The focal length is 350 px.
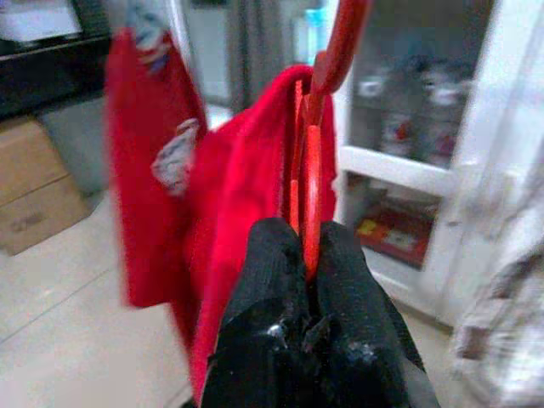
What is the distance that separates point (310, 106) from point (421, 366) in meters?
0.063

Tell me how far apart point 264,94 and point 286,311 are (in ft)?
0.335

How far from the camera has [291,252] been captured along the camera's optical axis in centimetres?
7.4

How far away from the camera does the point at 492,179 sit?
2.116ft

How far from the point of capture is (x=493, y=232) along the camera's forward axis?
0.703 m

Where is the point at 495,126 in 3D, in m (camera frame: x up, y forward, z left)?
(0.134, 0.605, -0.402)

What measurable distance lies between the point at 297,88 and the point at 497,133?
0.616 metres

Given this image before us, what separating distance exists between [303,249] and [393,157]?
76.6 cm

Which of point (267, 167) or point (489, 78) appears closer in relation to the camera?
point (267, 167)

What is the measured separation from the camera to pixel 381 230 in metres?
1.060

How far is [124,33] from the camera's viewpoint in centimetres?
37.4

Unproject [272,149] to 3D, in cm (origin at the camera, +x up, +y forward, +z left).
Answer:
(2.1, 13.9, -0.1)

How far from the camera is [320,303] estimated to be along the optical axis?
6.7 centimetres

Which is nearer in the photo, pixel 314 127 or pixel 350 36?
pixel 350 36

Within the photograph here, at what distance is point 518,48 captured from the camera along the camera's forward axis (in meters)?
0.541

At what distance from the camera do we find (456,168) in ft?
2.228

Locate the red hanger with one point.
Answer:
(314,171)

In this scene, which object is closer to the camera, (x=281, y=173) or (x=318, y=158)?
(x=318, y=158)
